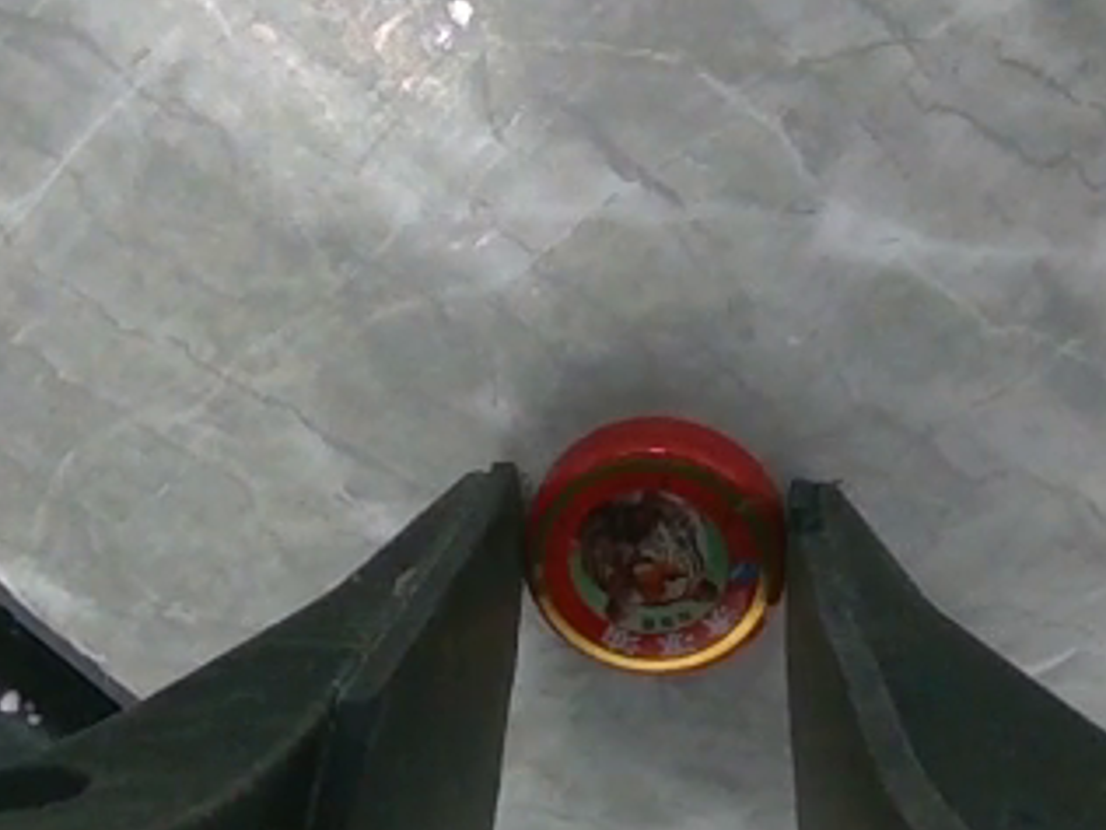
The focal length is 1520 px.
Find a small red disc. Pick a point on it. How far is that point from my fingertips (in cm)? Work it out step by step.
Where the fingertips would meet: at (647, 510), depth: about 14.9 cm
Small red disc: at (652, 527), depth: about 14.7 cm
Ahead = object depth - fingertip depth = 14.7 - 14.9 = -0.2 cm
Right of the fingertips: about 0.1 cm
Down from the fingertips: about 0.1 cm
Total distance = sqrt(ahead^2 + right^2 + down^2) = sqrt((-0.2)^2 + 0.1^2 + 0.1^2) = 0.2 cm
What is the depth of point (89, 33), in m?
0.140
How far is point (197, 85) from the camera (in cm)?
14.1
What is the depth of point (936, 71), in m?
0.136
